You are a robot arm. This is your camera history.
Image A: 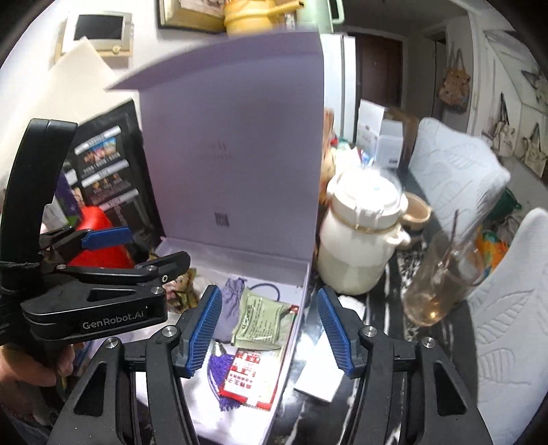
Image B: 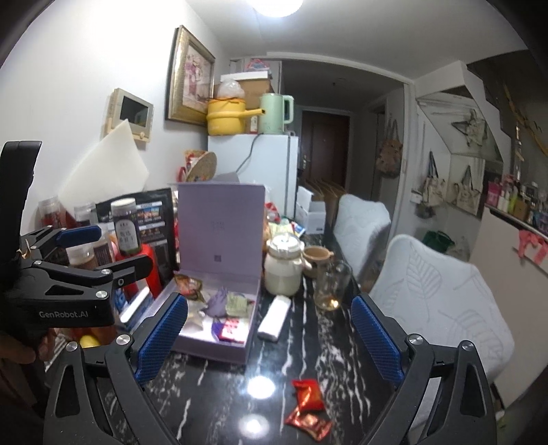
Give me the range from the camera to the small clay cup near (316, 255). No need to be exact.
65 centimeters
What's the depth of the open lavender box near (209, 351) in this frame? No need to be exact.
33 centimeters
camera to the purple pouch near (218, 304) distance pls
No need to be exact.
45 centimeters
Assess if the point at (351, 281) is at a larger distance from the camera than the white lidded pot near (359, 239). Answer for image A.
yes
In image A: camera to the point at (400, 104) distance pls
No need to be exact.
244 centimeters
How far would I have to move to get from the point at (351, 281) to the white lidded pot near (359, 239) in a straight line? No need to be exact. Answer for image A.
6 centimeters
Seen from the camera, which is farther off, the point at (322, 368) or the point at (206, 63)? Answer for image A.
the point at (322, 368)
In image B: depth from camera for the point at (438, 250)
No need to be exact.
150 centimeters
